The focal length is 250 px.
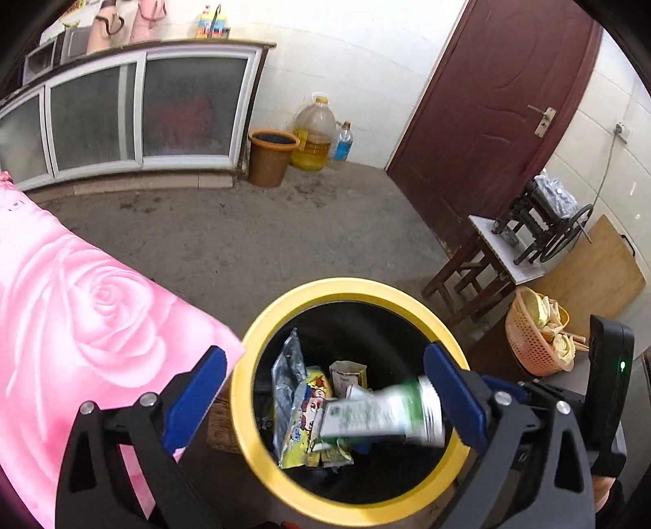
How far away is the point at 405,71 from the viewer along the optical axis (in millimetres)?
1247

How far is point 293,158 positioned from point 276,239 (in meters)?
0.74

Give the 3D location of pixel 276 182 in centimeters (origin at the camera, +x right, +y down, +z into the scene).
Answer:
(-26.1, -50.7, 125.5)

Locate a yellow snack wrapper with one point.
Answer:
(303, 423)

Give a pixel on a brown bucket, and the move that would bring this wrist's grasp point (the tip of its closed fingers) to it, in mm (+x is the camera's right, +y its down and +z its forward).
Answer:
(270, 157), offset (-268, -620, 969)

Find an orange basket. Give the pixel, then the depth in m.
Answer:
[533, 338], 0.566 m

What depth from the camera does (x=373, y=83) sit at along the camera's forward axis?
4.306 ft

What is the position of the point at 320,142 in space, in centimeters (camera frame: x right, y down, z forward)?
(-3.3, -83.6, 138.9)

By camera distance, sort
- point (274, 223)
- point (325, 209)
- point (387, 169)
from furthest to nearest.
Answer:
point (387, 169) > point (325, 209) > point (274, 223)

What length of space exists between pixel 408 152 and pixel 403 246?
89.1 centimetres

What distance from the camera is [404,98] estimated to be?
143.3cm

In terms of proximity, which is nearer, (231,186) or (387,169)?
(231,186)

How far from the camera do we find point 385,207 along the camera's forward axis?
1503 mm

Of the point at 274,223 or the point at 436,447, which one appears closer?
the point at 436,447

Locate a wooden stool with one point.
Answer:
[488, 265]

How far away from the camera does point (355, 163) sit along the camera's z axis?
6.040 ft

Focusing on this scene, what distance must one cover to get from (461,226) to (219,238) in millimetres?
1271

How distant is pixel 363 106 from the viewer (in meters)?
1.45

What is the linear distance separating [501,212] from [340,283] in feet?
3.92

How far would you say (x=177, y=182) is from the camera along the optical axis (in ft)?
3.33

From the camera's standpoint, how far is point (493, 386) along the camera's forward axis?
18.7 cm

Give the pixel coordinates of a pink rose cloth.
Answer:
[73,309]
